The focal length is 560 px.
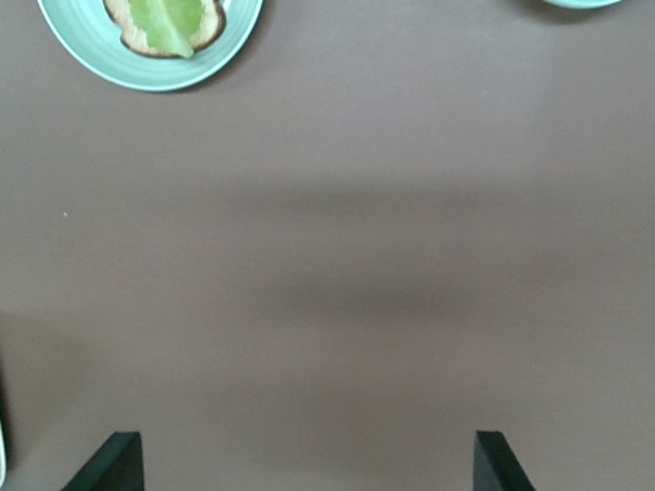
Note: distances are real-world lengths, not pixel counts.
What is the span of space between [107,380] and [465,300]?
372 millimetres

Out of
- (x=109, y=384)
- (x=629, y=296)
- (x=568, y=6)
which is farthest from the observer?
(x=109, y=384)

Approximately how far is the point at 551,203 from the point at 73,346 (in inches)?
19.18

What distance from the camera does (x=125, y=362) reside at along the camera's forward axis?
1.903 feet

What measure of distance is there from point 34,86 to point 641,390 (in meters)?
0.630

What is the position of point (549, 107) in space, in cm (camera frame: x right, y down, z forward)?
(18.7, -11.6, 46.3)

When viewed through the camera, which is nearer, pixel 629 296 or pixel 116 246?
pixel 629 296

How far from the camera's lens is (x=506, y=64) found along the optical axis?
0.459 meters

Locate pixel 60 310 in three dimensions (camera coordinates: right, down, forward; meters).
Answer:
(-0.269, 0.066, 0.573)

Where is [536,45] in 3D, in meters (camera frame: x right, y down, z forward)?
(0.173, -0.165, 0.452)

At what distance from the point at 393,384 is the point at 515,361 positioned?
0.118 metres

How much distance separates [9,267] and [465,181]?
0.452m

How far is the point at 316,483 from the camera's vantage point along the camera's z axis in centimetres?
59.0

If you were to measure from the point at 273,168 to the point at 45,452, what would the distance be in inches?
16.11

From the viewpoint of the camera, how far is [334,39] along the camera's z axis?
47.1 centimetres

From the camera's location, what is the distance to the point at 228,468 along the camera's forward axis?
599 mm

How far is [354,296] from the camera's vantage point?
1.734 feet

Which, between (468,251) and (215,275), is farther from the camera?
(215,275)

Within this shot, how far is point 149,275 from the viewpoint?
1.806ft

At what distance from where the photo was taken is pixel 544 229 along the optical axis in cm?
49.0

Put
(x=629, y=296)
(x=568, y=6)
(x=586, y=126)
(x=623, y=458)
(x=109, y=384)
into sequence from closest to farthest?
(x=568, y=6) < (x=586, y=126) < (x=629, y=296) < (x=623, y=458) < (x=109, y=384)

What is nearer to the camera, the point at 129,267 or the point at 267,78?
the point at 267,78

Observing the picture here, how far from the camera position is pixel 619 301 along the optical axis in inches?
19.66
